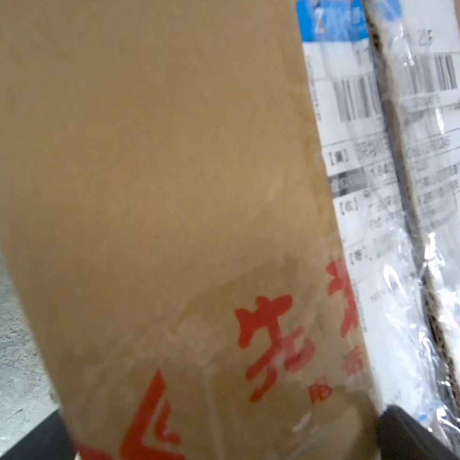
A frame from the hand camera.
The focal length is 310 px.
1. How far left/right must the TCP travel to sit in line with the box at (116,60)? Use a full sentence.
Relative to the jaws, the side-to-side position of the box at (116,60) is 20 mm to the left.
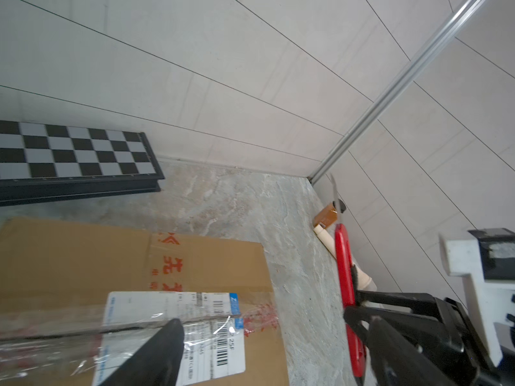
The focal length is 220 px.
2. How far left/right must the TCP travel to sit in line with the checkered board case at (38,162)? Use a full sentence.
Relative to the jaws, the side-to-side position of the checkered board case at (38,162) is 346 mm to the left.
